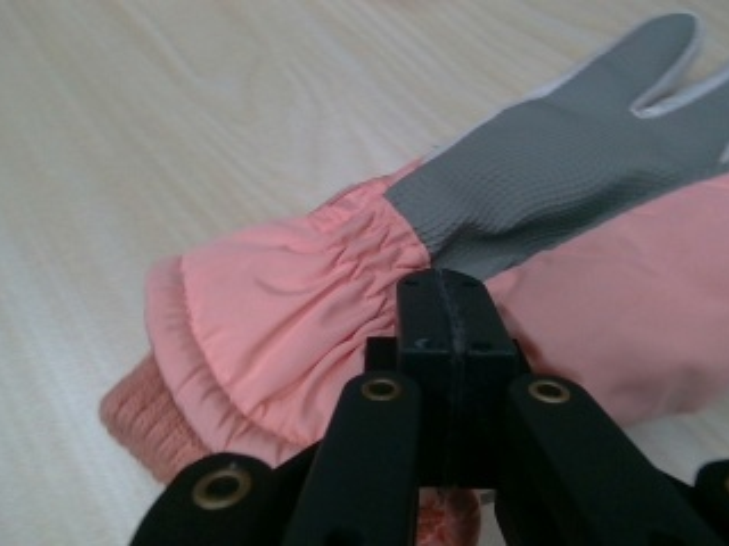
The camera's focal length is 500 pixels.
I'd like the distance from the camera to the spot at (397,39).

The spot at (397,39) is at a depth of 195 millimeters.

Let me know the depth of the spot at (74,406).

The spot at (74,406) sits 141 millimeters from the camera.

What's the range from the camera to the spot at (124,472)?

From where the picture was taken, the spot at (124,472) is about 133 millimeters away.

